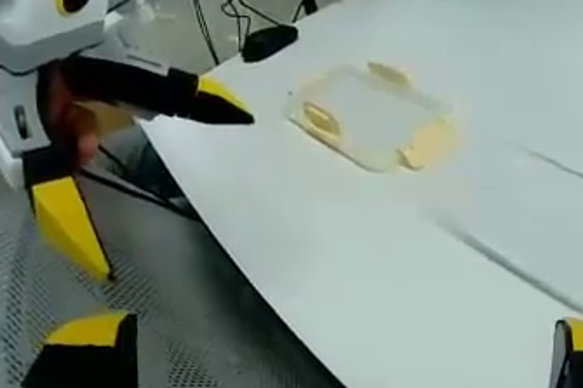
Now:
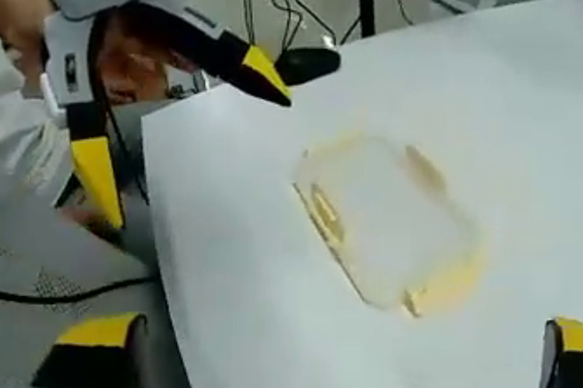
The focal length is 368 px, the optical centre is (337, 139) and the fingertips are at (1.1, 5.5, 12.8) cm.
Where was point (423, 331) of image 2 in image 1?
[423, 177]
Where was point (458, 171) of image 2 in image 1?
[418, 73]
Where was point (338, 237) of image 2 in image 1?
[334, 133]
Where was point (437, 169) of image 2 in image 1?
[399, 72]
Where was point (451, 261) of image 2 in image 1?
[427, 125]
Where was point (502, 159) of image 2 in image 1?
[451, 59]
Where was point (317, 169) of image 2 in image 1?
[305, 96]
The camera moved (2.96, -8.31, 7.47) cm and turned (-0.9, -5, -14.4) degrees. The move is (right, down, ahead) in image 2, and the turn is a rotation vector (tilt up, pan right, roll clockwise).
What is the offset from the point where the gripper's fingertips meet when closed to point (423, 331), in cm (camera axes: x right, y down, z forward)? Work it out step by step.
Match in image 1: (423, 177)
Lens distortion: too large to triangulate
Estimated depth ≈ 22.0 cm
Right of the camera ≈ 5.8 cm
Down from the camera ≈ 13.0 cm
Offset = (right, down, depth) - fingertips = (5.8, 13.0, 22.0) - (1.1, 5.5, 12.8) = (4.7, 7.5, 9.2) cm
Would closing now pinch that exact spot? no
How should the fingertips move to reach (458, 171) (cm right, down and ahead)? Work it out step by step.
Match in image 1: (418, 73)
Lens distortion: small
Corrected for the turn = (418, 73) rotated by (0.9, 5, 14.4) degrees = (468, 92)
Parallax in y = 92 - 171 = -79 px
Pixels from centre = 92 - 139 = -47 px
Depth = (focal length · move down - pixels from centre · move ahead) / parallax = (368 · (-8.31) - (-47) · 7.47) / (-79) = (-3058.08 - (-351.09)) / (-79) = -2706.99 / (-79) = 34.3 cm
Right of the camera ≈ 11.8 cm
Down from the camera ≈ 3.1 cm
Offset = (right, down, depth) - fingertips = (11.8, 3.1, 34.3) - (1.1, 5.5, 12.8) = (10.7, -2.4, 21.5) cm
Would closing now pinch that exact spot? no
